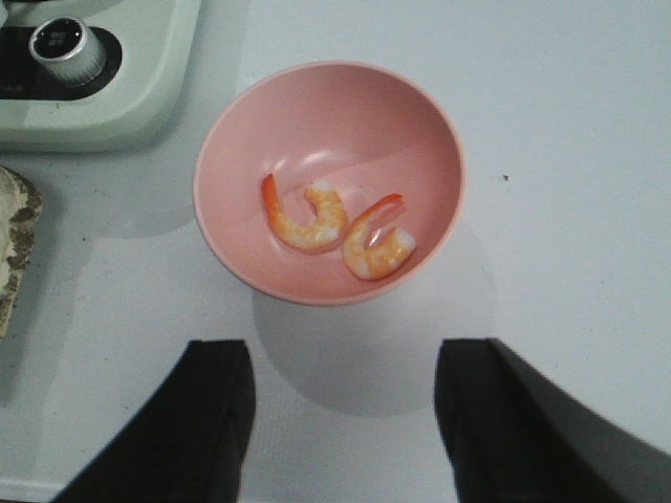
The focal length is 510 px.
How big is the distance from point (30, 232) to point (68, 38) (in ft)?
0.36

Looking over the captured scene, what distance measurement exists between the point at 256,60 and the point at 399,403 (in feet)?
0.81

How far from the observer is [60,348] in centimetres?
29.5

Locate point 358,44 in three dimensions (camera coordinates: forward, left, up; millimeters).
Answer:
(361, -13, 137)

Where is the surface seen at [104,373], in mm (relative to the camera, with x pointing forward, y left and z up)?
(287, 131, -74)

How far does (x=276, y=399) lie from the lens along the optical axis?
0.28 metres

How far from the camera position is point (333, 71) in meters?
0.29

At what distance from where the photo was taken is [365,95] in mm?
294

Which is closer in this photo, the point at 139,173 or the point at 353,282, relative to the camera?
the point at 353,282

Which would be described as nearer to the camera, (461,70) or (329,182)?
(329,182)

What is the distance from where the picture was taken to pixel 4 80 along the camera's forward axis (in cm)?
29.3

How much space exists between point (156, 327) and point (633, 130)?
310 millimetres

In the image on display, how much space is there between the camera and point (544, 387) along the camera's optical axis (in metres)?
0.09

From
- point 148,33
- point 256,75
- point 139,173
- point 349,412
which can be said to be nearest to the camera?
point 349,412

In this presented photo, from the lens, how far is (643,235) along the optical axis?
11.55 inches

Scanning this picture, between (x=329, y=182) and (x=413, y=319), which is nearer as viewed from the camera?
(x=413, y=319)

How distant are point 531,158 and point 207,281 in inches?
8.26

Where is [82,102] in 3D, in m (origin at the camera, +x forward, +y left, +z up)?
(0.285, 0.142, 0.076)

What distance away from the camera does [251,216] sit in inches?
11.66

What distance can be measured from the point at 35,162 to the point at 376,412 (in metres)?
0.27

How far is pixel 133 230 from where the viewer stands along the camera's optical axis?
320 millimetres

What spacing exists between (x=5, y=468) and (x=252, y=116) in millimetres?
229

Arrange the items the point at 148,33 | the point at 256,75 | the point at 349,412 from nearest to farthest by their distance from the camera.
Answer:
the point at 349,412, the point at 148,33, the point at 256,75
